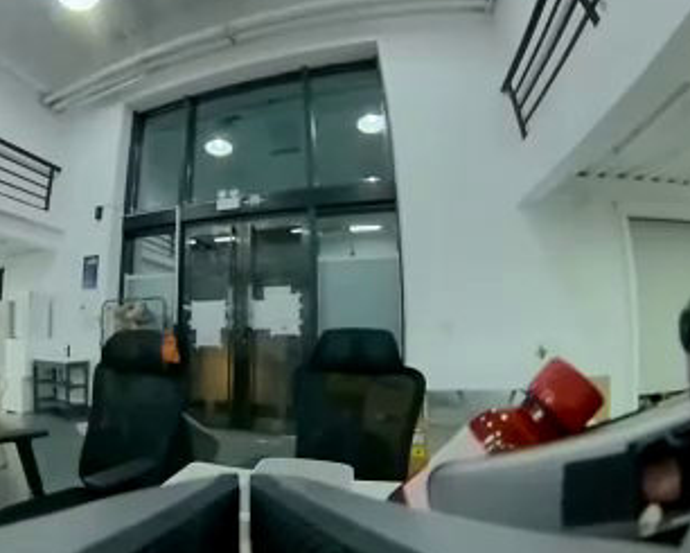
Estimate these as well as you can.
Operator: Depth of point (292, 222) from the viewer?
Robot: 3.85m
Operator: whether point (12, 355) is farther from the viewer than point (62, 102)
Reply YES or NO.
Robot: NO
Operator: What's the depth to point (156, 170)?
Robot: 4.10m
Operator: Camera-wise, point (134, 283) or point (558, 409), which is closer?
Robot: point (558, 409)
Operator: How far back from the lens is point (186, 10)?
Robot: 3.60m
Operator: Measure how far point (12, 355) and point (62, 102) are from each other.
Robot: 3.76m
